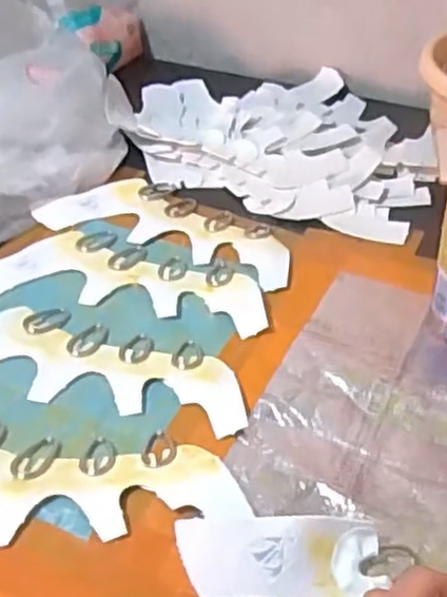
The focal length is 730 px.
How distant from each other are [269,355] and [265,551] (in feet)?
0.483

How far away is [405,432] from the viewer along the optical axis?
0.422 m

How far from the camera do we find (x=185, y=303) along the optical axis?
512mm

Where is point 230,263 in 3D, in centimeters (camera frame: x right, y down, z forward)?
(0.5, -2.6, 54.5)

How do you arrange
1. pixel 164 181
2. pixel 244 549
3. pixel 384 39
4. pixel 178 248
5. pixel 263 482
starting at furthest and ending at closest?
1. pixel 384 39
2. pixel 164 181
3. pixel 178 248
4. pixel 263 482
5. pixel 244 549

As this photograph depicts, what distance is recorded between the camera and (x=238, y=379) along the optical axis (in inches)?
17.82

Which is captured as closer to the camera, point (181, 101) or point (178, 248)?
point (178, 248)

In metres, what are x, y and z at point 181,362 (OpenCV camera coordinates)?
(-0.027, 0.041, 0.470)

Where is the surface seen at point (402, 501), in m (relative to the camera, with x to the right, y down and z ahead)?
(0.095, 0.108, 0.385)

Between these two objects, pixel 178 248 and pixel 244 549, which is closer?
pixel 244 549

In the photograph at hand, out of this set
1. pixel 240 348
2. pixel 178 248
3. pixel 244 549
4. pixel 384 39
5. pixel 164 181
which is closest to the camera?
pixel 244 549

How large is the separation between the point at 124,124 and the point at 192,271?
0.693ft

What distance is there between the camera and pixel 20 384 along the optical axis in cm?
46.3

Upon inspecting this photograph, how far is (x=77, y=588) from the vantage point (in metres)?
0.359

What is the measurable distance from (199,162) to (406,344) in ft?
0.892

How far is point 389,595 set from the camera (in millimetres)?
316

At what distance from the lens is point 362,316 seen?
0.498 metres

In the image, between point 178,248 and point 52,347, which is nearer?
point 52,347

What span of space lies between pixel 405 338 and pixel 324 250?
0.343 ft

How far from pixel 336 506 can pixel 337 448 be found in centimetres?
4.1

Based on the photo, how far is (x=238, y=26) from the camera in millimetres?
788

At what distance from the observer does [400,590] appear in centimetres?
31.6

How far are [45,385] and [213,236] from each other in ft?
0.600
